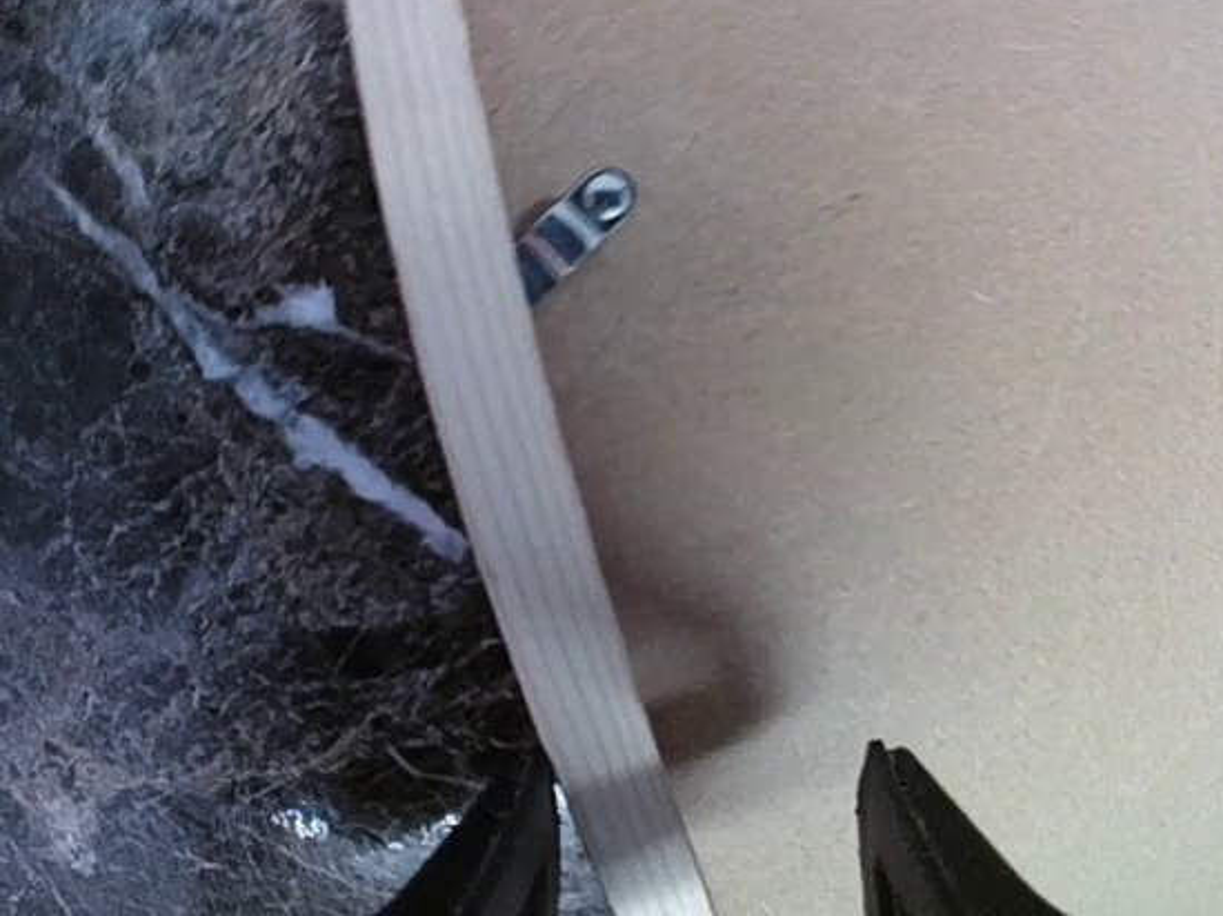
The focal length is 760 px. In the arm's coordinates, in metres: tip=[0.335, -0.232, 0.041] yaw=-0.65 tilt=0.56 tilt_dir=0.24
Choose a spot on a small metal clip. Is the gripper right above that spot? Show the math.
Small metal clip: pixel (574, 225)
Going straight down, the gripper lands at: (658, 727)
Gap right in the picture ≈ -0.012 m
Gap up in the picture ≈ 0.077 m
Picture right, in the arm's axes = (cos(yaw), sin(yaw)) = (cos(-0.65), sin(-0.65)) = (0.796, -0.605)
Picture up, in the arm's axes = (-sin(yaw), cos(yaw)) = (0.605, 0.796)
Move = gap right × picture right + gap up × picture up = -0.012 × (0.796, -0.605) + 0.077 × (0.605, 0.796) = (0.037, 0.069) m
Goal = tip + move = (0.335, -0.232) + (0.037, 0.069) = (0.372, -0.163) m
Length of the move = √(0.037² + 0.069²) = 0.078 m
Lined up (within 0.02 m)? 0.078 ≥ 0.02, so no
